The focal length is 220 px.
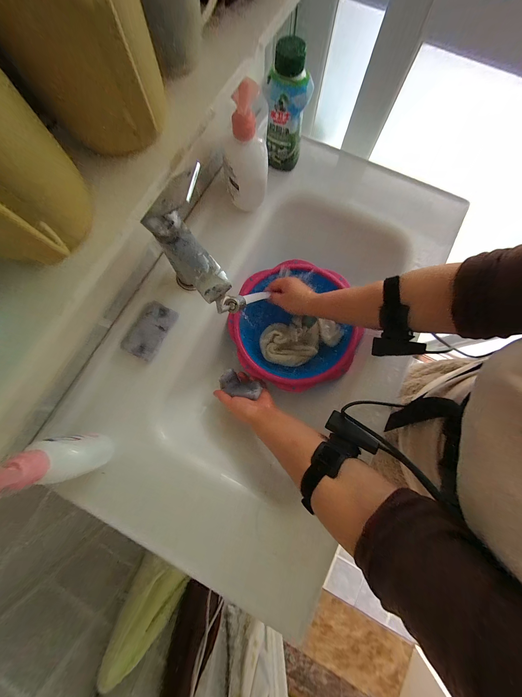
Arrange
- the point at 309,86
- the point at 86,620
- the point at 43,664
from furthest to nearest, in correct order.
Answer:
the point at 86,620, the point at 43,664, the point at 309,86

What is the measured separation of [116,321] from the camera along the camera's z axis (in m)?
0.382

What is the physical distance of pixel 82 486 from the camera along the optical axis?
33.7cm

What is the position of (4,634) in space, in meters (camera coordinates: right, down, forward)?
(-0.492, 0.547, 0.426)

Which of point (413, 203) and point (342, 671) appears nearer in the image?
point (413, 203)

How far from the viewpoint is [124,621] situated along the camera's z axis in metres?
0.534

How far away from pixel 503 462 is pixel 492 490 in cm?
2.3

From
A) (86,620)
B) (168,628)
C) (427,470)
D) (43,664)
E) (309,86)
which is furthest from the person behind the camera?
(168,628)

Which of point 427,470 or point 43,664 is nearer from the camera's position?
point 427,470

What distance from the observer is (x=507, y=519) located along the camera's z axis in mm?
155

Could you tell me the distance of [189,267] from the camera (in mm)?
280

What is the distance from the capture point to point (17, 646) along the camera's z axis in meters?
0.420

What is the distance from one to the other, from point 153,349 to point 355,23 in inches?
27.73

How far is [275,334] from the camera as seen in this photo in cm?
46.5

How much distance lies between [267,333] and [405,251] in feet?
1.158

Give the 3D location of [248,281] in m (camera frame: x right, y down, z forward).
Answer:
(-0.027, -0.144, 0.475)

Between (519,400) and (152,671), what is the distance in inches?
34.61

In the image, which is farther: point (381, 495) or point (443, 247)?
point (443, 247)

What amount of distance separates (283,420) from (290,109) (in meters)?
0.517

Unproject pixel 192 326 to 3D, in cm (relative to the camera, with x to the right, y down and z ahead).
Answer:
(-13.8, -4.5, 44.9)

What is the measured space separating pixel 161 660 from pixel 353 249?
3.503 ft

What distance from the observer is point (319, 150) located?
0.488 metres

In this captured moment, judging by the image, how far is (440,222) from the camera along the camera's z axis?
0.480m
